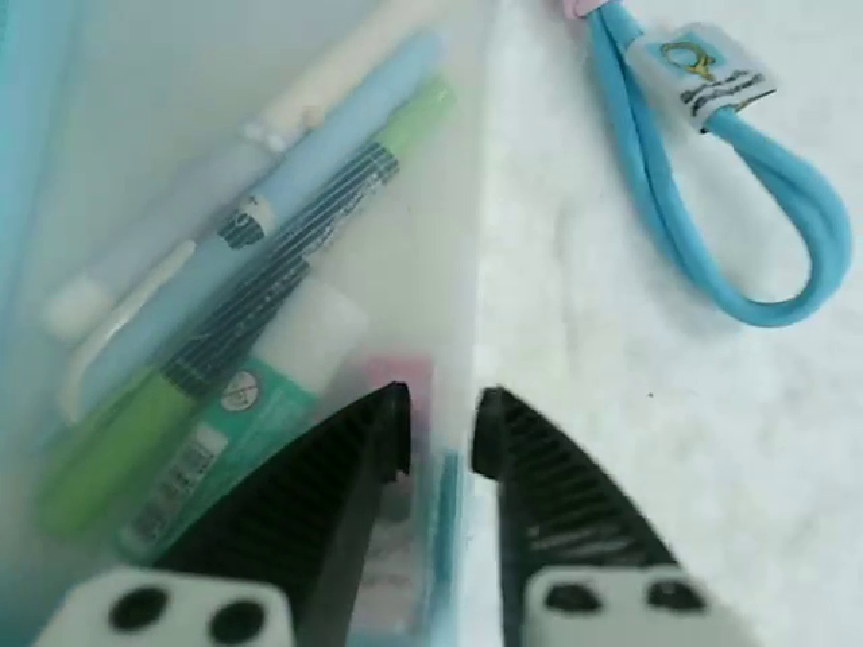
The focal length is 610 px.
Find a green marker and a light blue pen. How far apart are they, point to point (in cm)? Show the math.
Green marker: pixel (117, 452), depth ≈ 14.5 cm
Light blue pen: pixel (318, 155), depth ≈ 16.4 cm
Gap across the image ≈ 8.8 cm
Depth gap = 16.4 - 14.5 = 1.9 cm
Straight-line distance = √(gap across the image² + depth gap²) = √(8.8² + 1.9²) = 9.0 cm
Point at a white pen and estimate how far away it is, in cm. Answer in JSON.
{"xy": [223, 175], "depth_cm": 16.3}
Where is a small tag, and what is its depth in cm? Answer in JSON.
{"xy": [699, 68], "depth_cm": 15.9}
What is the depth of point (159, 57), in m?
0.169
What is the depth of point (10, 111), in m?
0.158
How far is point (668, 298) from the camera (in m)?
0.165
